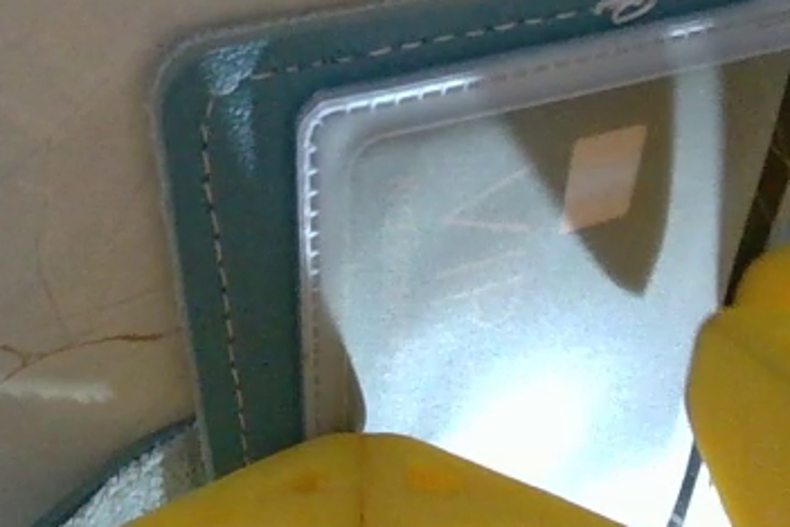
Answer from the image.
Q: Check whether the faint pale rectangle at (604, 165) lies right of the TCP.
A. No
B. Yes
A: B
